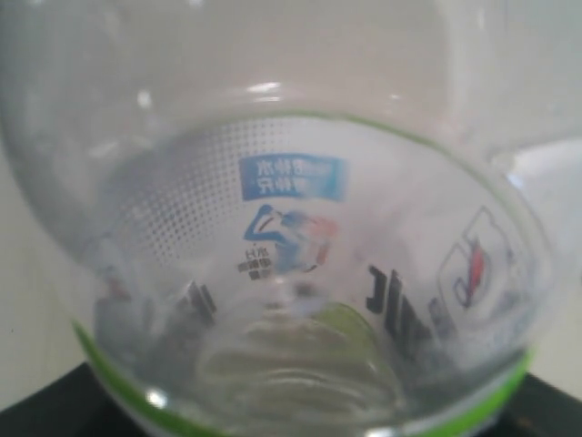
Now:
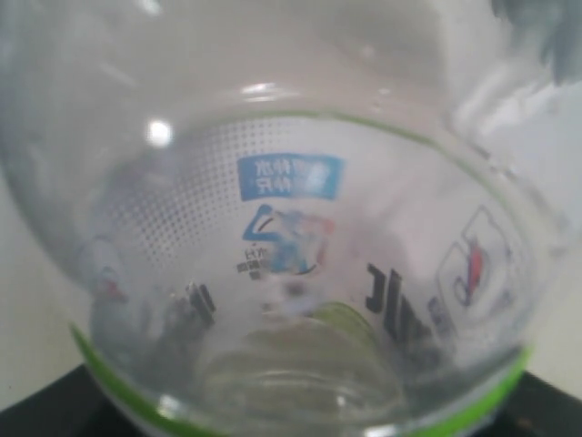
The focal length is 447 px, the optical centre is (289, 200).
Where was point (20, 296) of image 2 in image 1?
[31, 247]
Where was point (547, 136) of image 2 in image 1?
[572, 196]
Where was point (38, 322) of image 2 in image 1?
[45, 277]
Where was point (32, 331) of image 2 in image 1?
[38, 285]
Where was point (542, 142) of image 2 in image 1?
[566, 201]
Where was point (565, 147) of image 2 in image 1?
out of view
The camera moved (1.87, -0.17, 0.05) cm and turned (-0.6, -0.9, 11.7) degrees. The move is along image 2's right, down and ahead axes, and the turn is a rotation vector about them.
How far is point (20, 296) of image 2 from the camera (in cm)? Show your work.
In image 1: (31, 247)
Lens distortion: small
With the camera's turn undone = (31, 247) rotated by (0.6, 0.9, -11.7) degrees = (55, 292)
Disparity in x = 55 - 20 = 35 px
Pixels from centre = 55 - 289 = -234 px
Depth = (focal length * move right - pixels from centre * move ahead) / disparity = (447 * 1.87 - (-234) * 0.05) / 35 = (835.89 - (-11.7)) / 35 = 847.59 / 35 = 24.2 cm
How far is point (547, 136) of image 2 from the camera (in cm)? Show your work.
In image 1: (572, 196)
Lens distortion: small
With the camera's turn undone = (572, 196) rotated by (0.6, 0.9, -11.7) degrees = (575, 133)
Disparity in x = 575 - 547 = 28 px
Pixels from centre = 575 - 289 = 286 px
Depth = (focal length * move right - pixels from centre * move ahead) / disparity = (447 * 1.87 - 286 * 0.05) / 28 = (835.89 - 14.3) / 28 = 821.59 / 28 = 29.3 cm
